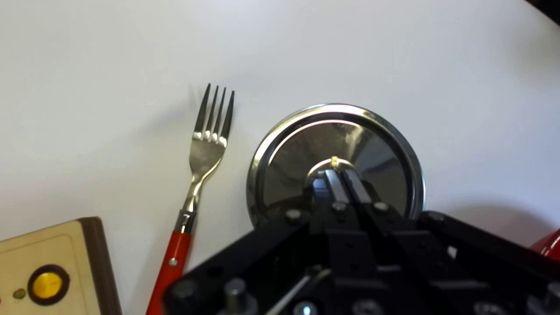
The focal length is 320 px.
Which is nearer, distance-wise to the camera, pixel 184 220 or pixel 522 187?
pixel 184 220

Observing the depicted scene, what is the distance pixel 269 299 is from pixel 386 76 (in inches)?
8.62

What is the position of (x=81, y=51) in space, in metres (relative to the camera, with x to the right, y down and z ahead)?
(-0.157, -0.084, 0.254)

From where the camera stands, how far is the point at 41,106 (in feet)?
0.800

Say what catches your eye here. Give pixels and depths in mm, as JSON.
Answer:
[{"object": "lid", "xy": [289, 148], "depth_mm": 193}]

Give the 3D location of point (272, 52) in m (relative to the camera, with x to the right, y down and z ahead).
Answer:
(-0.007, -0.087, 0.265)

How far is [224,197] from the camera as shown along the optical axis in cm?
24.1

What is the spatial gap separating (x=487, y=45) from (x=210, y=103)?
0.800ft

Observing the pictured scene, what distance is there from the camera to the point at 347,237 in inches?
4.04

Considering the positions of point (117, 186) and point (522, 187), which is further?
point (522, 187)

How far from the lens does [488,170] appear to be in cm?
26.0

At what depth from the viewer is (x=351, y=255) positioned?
0.094m

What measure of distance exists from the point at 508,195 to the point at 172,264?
263mm

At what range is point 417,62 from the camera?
0.272m

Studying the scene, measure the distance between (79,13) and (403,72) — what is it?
0.269 m

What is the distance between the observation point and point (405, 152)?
191 millimetres

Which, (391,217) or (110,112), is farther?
(110,112)

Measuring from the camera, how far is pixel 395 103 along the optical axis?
26.4 centimetres
